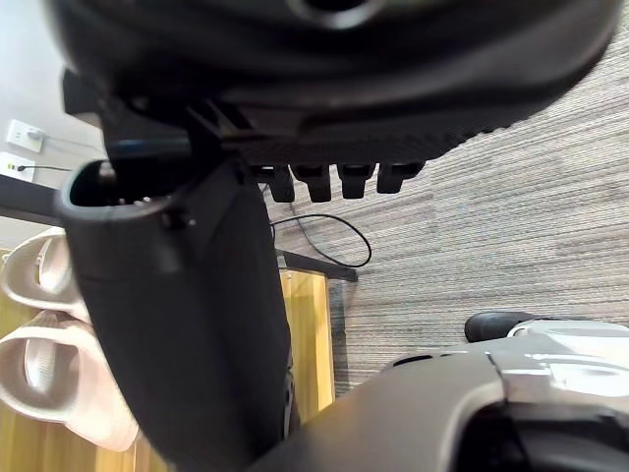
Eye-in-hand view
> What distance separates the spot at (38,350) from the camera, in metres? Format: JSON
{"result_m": 0.276}
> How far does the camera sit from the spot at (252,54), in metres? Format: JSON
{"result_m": 0.038}
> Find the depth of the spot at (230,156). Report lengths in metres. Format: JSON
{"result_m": 0.056}
